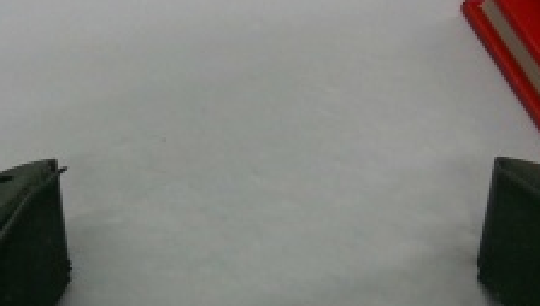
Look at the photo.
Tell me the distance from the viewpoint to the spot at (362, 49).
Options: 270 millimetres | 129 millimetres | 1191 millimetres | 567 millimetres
129 millimetres
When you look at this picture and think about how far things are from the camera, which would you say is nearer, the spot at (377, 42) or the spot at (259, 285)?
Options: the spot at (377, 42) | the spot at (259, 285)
the spot at (259, 285)
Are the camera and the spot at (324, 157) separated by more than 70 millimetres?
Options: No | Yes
Yes
